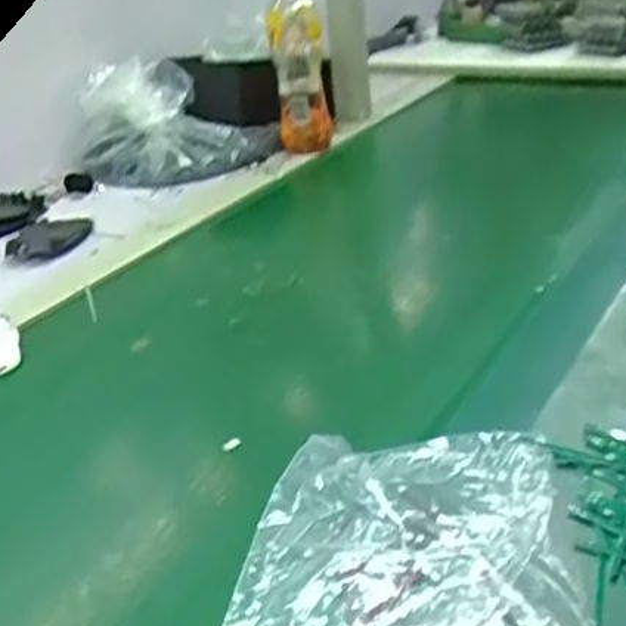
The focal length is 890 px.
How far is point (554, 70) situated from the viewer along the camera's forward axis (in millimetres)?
1398

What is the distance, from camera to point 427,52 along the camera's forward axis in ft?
5.71

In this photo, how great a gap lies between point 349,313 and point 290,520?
32.48 inches

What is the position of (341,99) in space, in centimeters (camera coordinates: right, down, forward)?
(4.2, -30.9, 128.6)

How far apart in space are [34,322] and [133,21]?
0.63 m

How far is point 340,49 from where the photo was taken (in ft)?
4.12

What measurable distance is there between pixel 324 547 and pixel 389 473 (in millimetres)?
62

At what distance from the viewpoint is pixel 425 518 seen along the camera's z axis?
48.5 cm

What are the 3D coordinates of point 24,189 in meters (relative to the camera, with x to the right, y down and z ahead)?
(-0.350, -0.150, 1.088)

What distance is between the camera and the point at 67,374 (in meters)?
0.71

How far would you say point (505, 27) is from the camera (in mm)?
1523

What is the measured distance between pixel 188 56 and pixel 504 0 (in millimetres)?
626

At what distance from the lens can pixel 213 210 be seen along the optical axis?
1.03 m

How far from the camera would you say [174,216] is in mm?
1009

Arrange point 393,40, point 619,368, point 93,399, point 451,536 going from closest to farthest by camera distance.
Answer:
point 451,536
point 619,368
point 93,399
point 393,40

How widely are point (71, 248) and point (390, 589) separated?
2.006 ft

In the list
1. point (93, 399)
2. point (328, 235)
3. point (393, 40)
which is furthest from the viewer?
point (393, 40)

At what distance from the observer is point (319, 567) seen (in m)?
0.46

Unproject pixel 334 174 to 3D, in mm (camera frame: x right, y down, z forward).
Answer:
(29, -188, 1208)

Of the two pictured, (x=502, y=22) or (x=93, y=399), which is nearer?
(x=93, y=399)

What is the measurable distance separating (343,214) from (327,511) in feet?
2.62

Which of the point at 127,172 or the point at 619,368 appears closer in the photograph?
the point at 619,368
